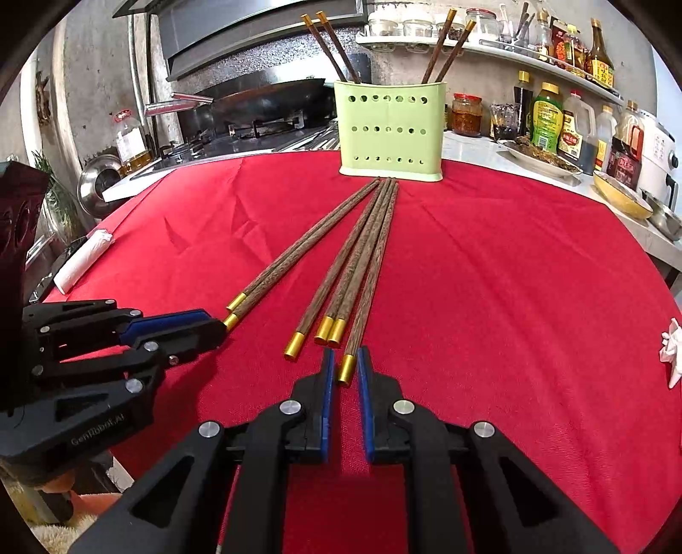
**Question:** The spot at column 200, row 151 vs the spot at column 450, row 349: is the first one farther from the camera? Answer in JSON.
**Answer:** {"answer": true}

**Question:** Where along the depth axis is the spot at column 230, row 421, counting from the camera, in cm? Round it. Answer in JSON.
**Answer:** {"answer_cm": 11}

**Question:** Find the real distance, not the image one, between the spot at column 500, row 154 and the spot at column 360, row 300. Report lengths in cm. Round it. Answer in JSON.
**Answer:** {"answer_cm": 57}

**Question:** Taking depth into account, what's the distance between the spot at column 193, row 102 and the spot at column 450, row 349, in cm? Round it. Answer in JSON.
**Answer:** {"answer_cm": 74}

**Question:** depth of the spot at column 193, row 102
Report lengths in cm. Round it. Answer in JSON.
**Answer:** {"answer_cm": 45}

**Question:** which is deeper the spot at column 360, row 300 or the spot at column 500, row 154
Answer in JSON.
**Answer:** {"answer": "spot at column 500, row 154"}

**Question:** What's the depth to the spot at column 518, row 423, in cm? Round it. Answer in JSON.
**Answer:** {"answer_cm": 10}

